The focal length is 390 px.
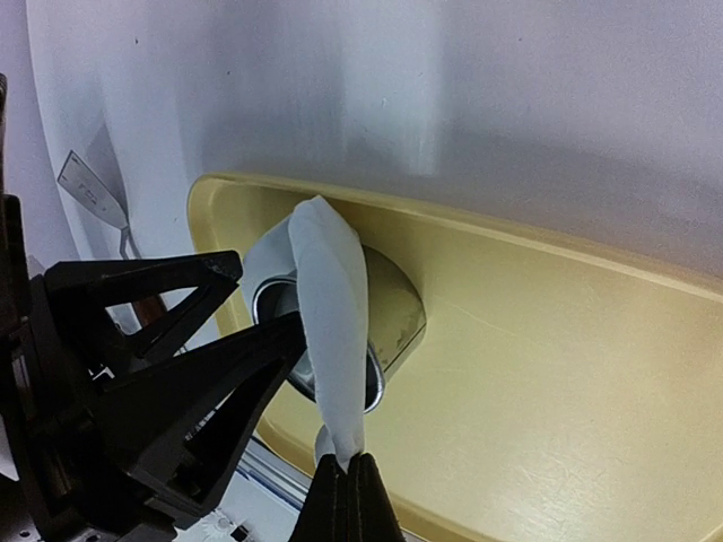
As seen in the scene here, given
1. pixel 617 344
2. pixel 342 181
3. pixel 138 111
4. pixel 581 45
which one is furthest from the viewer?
pixel 138 111

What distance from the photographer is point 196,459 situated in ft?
0.40

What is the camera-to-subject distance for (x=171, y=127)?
16.3 centimetres

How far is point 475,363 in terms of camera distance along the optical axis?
0.13 metres

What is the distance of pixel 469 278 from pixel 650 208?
0.198ft

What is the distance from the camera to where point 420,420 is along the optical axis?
6.12 inches

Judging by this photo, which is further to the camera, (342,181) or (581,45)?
(342,181)

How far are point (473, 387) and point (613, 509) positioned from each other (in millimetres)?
95

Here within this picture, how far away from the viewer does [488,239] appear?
0.11m

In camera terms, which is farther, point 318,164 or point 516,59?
point 318,164

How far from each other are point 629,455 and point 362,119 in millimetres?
158

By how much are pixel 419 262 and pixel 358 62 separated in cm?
6.8

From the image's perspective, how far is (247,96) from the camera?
0.14 m

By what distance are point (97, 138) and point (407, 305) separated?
0.22 meters

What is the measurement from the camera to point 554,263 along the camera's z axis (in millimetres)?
105

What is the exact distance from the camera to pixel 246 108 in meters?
0.14

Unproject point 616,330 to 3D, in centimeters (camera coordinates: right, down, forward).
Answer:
(8.1, 1.8, 10.0)

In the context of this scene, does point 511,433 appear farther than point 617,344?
Yes

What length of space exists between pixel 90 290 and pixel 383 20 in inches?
5.82

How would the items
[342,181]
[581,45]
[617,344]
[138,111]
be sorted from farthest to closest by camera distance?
[138,111] > [342,181] > [617,344] > [581,45]

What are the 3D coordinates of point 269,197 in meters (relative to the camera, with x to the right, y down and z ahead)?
(-0.035, -0.030, 0.154)

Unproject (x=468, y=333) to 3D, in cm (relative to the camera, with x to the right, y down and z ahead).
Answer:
(3.9, 2.1, 12.8)

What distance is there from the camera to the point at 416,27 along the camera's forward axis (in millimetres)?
97
